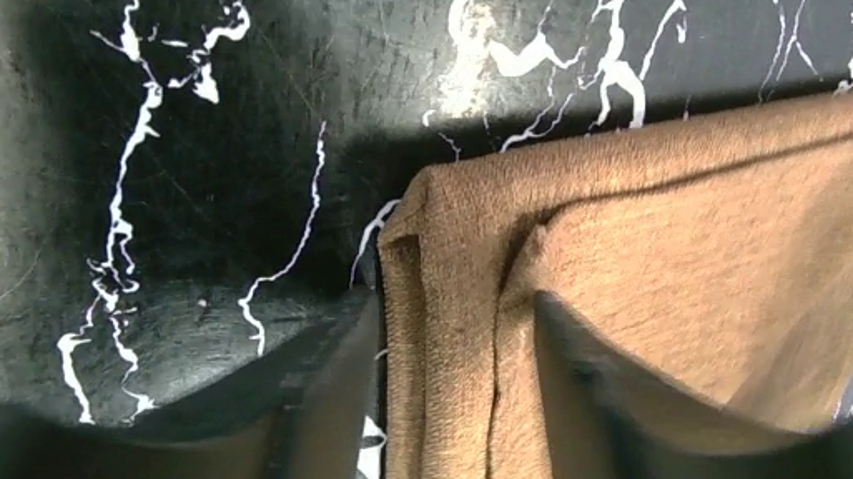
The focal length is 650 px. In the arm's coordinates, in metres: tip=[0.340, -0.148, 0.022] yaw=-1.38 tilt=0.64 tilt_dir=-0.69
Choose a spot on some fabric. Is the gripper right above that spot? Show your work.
Fabric: at (730, 246)
Where the gripper would land: (453, 304)
Offset right in the picture ≈ 0.098 m
Offset up in the picture ≈ -0.012 m, ignoring height (the point only appears above the landing spot because of the viewpoint)
Picture right, in the arm's axes = (cos(yaw), sin(yaw)) = (cos(-1.38), sin(-1.38)) = (0.190, -0.982)
Picture up, in the arm's axes = (-sin(yaw), cos(yaw)) = (0.982, 0.190)
Move = offset right × picture right + offset up × picture up = 0.098 × (0.190, -0.982) + (-0.012) × (0.982, 0.190) = (0.007, -0.099) m
Target = tip + move = (0.340, -0.148) + (0.007, -0.099) = (0.347, -0.247) m
Distance to move = √(0.007² + (-0.099)²) = 0.099 m
Lined up (within 0.02 m)? 0.099 ≥ 0.02, so no
